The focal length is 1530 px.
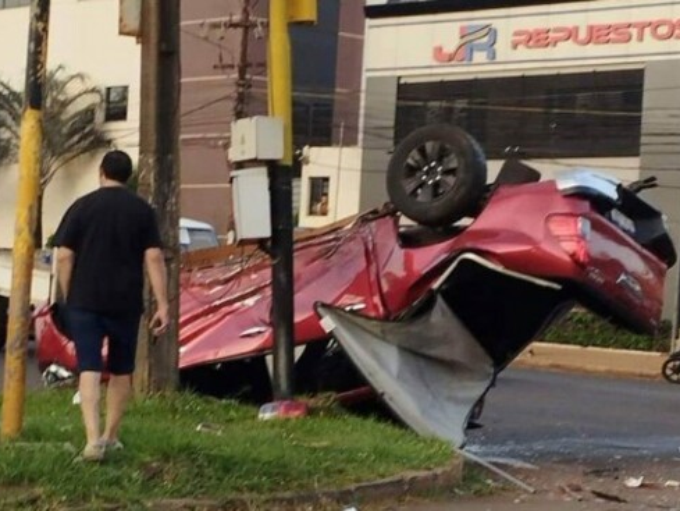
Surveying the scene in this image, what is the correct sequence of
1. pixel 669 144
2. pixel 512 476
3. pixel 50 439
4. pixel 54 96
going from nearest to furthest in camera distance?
1. pixel 50 439
2. pixel 512 476
3. pixel 669 144
4. pixel 54 96

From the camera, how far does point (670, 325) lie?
1229 inches

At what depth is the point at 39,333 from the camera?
12764mm

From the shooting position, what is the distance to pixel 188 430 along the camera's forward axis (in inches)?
378

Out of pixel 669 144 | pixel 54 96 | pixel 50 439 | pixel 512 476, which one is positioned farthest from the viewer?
pixel 54 96

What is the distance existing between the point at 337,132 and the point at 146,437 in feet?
127

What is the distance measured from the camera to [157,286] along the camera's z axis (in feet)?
27.1

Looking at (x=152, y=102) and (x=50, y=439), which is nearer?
(x=50, y=439)

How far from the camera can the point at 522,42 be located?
35303 millimetres

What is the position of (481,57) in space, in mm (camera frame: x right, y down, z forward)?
(3352, -4666, 36211)

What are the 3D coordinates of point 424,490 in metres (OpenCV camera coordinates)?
(0.52, 1.43, 9.32)

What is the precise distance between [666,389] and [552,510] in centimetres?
1453

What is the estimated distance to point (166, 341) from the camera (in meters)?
11.0

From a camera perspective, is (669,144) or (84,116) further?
(84,116)

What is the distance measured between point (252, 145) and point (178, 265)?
1.06 meters

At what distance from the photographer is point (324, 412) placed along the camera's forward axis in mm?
11133

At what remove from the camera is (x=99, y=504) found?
7542 millimetres

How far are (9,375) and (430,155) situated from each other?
4.03 m

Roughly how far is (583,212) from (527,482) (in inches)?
74.8

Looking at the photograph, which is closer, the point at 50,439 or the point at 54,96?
the point at 50,439

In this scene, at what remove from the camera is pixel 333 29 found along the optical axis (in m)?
49.3

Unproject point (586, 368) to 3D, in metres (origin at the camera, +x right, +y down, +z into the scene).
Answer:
(4.61, 2.11, 28.68)

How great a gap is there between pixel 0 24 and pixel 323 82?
1171cm
